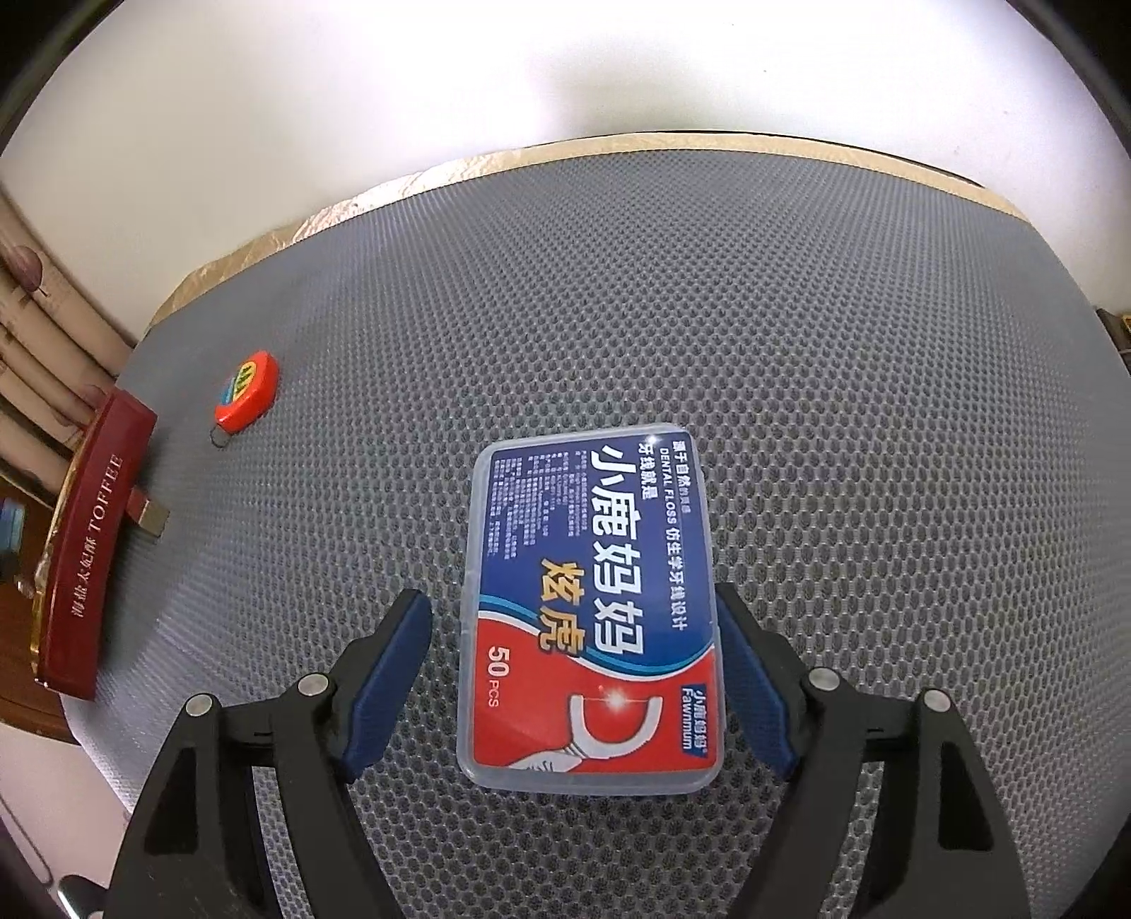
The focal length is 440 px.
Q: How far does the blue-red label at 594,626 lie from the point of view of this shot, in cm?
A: about 9.5 cm
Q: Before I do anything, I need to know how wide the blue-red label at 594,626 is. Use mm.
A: about 56 mm
